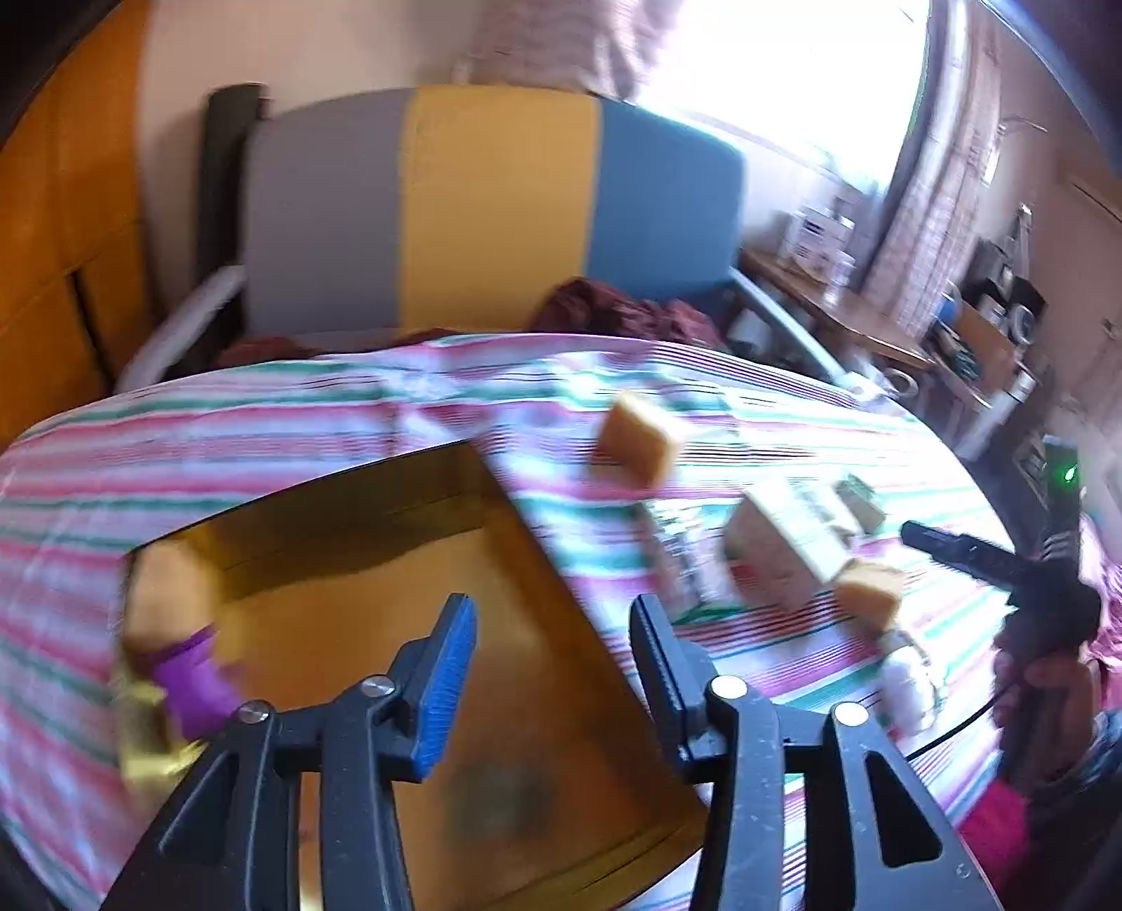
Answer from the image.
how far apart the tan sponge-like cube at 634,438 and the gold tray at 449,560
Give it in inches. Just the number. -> 7.0
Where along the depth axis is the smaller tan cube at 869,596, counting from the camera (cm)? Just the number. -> 27.5
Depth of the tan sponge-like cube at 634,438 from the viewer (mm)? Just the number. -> 348
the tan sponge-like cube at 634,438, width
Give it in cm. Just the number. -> 7.0
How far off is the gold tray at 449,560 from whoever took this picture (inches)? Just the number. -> 11.0
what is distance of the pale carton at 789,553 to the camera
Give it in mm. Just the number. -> 280
